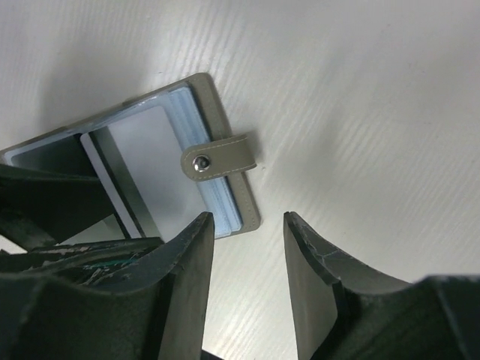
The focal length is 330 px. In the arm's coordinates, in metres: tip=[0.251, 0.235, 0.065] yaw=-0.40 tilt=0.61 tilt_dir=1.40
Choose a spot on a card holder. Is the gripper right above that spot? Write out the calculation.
Card holder: pixel (125, 154)
Going straight down, the gripper lands at: (263, 180)
Gap right in the image ≈ -0.084 m
Gap up in the image ≈ 0.017 m
Image right, in the arm's axes = (cos(yaw), sin(yaw)) = (cos(-0.40), sin(-0.40)) = (0.921, -0.389)
Image up, in the arm's axes = (-sin(yaw), cos(yaw)) = (0.389, 0.921)
Move = gap right × image right + gap up × image up = -0.084 × (0.921, -0.389) + 0.017 × (0.389, 0.921) = (-0.071, 0.048) m
Target = tip + move = (0.251, 0.235) + (-0.071, 0.048) = (0.180, 0.283) m
Distance to move = √((-0.071)² + 0.048²) = 0.086 m
Lined up (within 0.02 m)? 0.086 ≥ 0.02, so no
